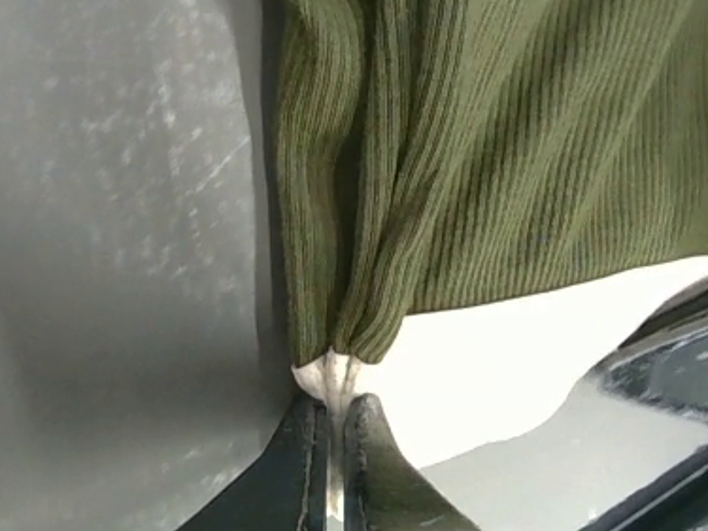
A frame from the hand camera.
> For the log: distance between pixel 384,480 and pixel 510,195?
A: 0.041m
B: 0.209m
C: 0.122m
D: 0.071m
D
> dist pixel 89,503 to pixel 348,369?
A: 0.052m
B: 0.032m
A
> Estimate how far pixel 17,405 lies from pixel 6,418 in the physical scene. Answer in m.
0.003m
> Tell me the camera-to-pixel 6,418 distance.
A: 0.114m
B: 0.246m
A
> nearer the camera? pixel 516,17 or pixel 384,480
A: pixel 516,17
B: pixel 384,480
B
